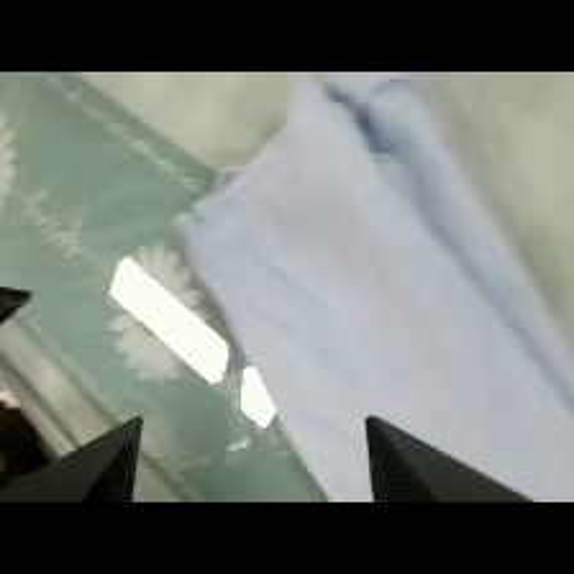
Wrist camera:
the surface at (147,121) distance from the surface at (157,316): 161 mm.
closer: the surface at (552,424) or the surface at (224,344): The surface at (552,424).
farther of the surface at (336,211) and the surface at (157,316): The surface at (157,316).
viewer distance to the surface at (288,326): 423 mm.
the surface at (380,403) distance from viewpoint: 393 mm.
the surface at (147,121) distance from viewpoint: 461 mm.
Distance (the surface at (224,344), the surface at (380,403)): 137 mm.
